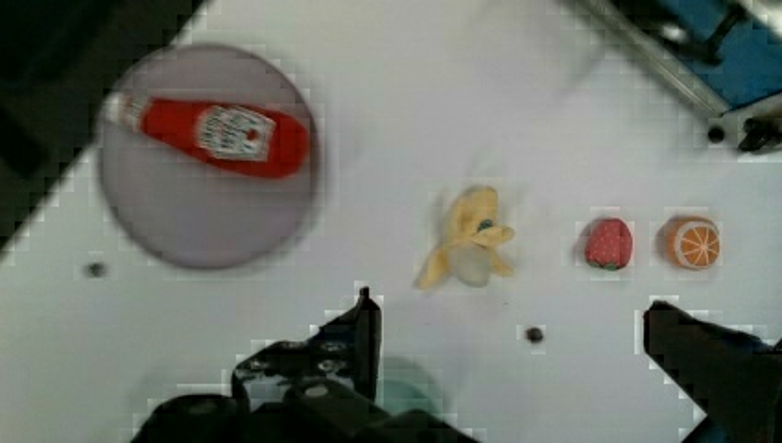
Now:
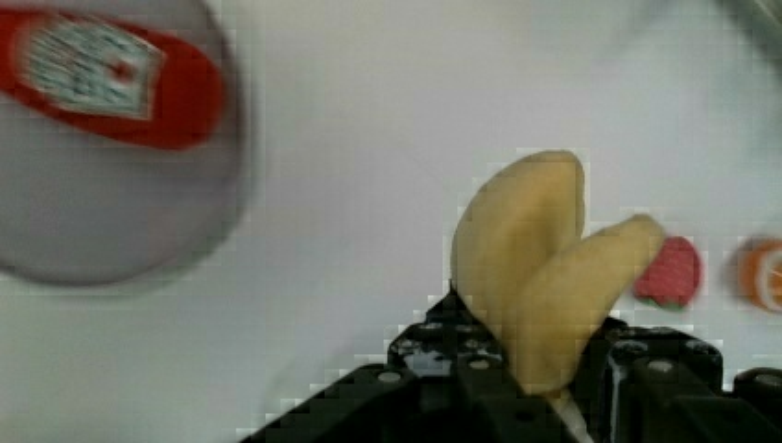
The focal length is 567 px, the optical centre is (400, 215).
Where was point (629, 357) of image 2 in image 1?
on the gripper
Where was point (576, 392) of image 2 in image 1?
moved
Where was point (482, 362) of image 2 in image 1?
on the gripper
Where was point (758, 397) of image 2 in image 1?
on the gripper
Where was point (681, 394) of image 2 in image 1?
on the gripper
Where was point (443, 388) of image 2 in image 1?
on the gripper
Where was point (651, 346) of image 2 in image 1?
on the gripper
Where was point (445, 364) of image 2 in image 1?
on the gripper
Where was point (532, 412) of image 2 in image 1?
on the gripper
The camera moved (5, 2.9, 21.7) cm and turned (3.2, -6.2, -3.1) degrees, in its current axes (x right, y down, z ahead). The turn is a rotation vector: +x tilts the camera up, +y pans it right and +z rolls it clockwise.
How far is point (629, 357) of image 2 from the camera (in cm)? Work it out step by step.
Match in image 1: it moves with the camera, so can't triangulate
Estimated depth ≈ 12.4 cm
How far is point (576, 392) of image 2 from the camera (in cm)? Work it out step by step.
Match in image 1: it moved, so can't triangulate
Estimated depth ≈ 16.0 cm
